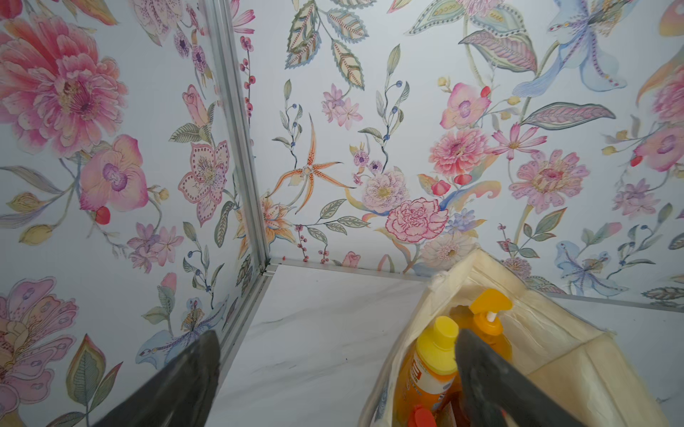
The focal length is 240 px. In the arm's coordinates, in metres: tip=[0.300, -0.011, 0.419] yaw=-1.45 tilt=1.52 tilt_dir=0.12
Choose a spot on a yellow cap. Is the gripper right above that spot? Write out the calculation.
Yellow cap: pixel (435, 341)
Going straight down, the gripper lands: below the image
Offset right in the image: about 0.124 m
Offset up in the image: about 0.121 m
Image right, in the arm's axes = (cos(yaw), sin(yaw)) = (cos(-1.45), sin(-1.45)) = (0.121, -0.993)
Image up, in the arm's axes = (-sin(yaw), cos(yaw)) = (0.993, 0.121)
Move = offset right * image right + offset up * image up = 0.124 * (0.121, -0.993) + 0.121 * (0.993, 0.121) = (0.135, -0.108) m
New position = tip + move = (0.300, -0.011) + (0.135, -0.108) = (0.435, -0.119) m
Distance to move = sqrt(0.135^2 + (-0.108)^2) = 0.173 m
Lined up (within 0.02 m)? 0.173 >= 0.02, so no
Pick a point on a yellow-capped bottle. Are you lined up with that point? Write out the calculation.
Yellow-capped bottle: pixel (428, 371)
Going straight down, the gripper lands: below the image
Offset right in the image: about 0.119 m
Offset up in the image: about 0.108 m
Image right, in the arm's axes = (cos(yaw), sin(yaw)) = (cos(-1.45), sin(-1.45)) = (0.121, -0.993)
Image up, in the arm's axes = (-sin(yaw), cos(yaw)) = (0.993, 0.121)
Move = offset right * image right + offset up * image up = 0.119 * (0.121, -0.993) + 0.108 * (0.993, 0.121) = (0.122, -0.105) m
New position = tip + move = (0.300, -0.011) + (0.122, -0.105) = (0.422, -0.116) m
Distance to move = sqrt(0.122^2 + (-0.105)^2) = 0.161 m
Lined up (within 0.02 m)? 0.161 >= 0.02, so no
